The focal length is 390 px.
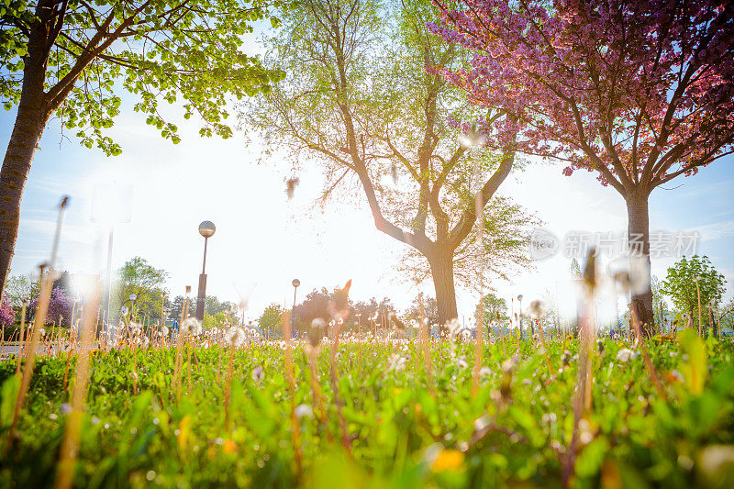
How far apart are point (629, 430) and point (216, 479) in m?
1.41

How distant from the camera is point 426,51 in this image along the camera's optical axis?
1353 cm

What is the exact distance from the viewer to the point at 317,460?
1235 millimetres

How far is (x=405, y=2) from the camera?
14016 mm

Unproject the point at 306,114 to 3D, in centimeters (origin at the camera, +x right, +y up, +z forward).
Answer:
(-216, 469, 1399)

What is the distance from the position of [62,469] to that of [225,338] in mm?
4543

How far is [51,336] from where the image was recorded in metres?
6.61

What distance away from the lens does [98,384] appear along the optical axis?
3459 mm

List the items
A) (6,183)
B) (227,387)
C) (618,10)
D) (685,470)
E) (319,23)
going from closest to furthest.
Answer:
(685,470) < (227,387) < (6,183) < (618,10) < (319,23)

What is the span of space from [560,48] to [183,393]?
845cm

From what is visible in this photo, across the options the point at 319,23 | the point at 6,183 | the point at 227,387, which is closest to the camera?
the point at 227,387

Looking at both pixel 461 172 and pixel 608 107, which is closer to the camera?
pixel 608 107

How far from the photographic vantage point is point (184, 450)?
143cm

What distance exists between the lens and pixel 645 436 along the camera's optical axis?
1.33 m

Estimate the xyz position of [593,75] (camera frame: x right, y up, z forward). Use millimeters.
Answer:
(4467, 3334, 7680)

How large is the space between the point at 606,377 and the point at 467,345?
301 cm

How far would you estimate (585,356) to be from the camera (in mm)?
1512

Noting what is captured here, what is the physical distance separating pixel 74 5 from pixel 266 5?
3016 millimetres

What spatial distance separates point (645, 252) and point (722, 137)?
9.05ft

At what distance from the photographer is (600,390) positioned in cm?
212

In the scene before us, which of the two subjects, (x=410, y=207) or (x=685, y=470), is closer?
(x=685, y=470)

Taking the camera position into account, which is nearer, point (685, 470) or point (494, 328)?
point (685, 470)

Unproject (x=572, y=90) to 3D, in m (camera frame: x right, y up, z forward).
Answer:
(4.19, 3.13, 7.91)
